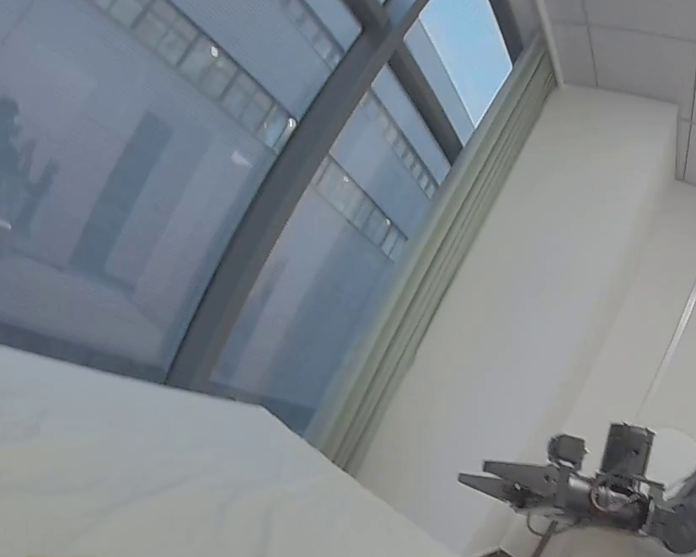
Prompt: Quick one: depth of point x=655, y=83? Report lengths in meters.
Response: approximately 2.108 m

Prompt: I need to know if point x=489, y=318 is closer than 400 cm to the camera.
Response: yep

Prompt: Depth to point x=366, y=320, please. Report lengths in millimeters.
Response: approximately 2208 mm

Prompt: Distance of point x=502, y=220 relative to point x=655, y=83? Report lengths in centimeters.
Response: approximately 121.2 cm

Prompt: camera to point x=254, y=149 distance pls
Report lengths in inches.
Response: approximately 64.6 in

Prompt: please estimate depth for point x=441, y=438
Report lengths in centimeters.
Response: approximately 209.1 cm

